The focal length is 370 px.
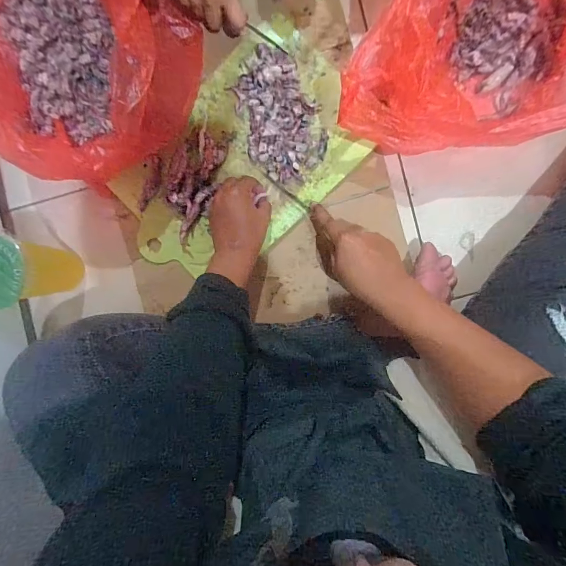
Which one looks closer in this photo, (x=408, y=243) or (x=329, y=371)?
(x=329, y=371)

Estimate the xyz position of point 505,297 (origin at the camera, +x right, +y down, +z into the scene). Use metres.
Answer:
(0.264, 0.019, 0.443)

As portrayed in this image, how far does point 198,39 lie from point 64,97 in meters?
0.204

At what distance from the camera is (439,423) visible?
385 mm

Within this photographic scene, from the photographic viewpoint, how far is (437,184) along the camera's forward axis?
59.2 cm

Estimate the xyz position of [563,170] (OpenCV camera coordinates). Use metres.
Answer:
(0.404, -0.160, 0.546)

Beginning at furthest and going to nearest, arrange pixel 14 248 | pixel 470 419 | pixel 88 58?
pixel 88 58, pixel 14 248, pixel 470 419

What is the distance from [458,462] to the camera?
36.1 cm

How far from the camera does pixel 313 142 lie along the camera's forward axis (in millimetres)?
538

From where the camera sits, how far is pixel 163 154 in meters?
0.536

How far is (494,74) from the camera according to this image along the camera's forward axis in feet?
1.743

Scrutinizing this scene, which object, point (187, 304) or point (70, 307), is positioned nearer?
point (187, 304)

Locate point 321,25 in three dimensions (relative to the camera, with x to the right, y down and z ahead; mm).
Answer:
(56, -369, 551)

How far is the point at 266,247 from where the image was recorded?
0.537 metres

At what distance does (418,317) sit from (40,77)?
1.832 ft

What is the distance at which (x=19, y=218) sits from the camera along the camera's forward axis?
0.579 metres

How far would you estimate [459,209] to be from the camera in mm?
553

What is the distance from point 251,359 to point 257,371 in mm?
18

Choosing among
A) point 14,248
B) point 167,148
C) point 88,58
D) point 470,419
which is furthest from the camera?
point 167,148

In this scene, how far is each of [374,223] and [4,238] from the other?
18.50 inches

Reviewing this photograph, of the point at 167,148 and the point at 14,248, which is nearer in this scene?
the point at 14,248

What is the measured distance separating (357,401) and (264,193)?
31.6 centimetres

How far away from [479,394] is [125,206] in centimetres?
51.3
